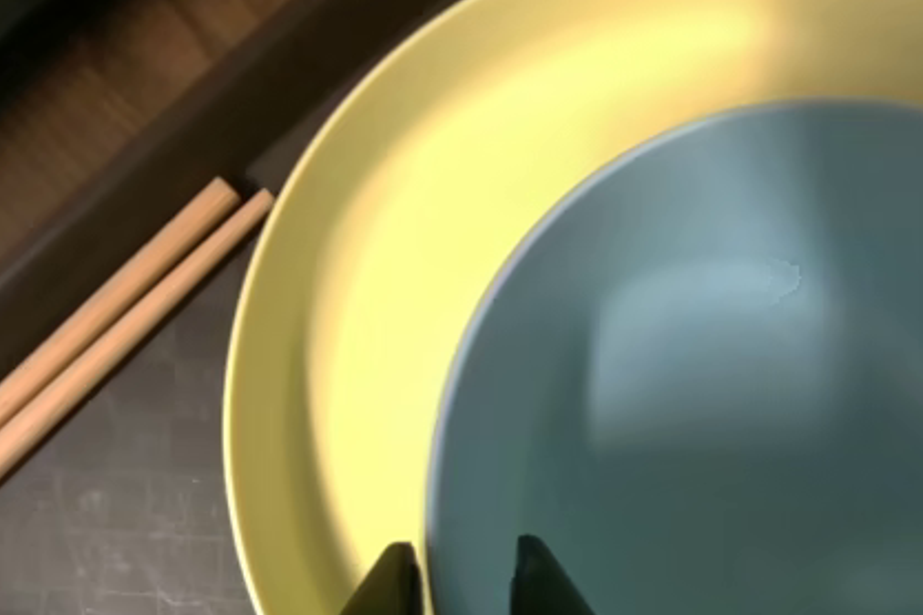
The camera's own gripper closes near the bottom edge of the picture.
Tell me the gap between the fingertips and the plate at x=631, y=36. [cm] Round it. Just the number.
11
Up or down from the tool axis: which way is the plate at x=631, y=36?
up
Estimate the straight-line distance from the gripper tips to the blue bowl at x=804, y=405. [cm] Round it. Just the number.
8
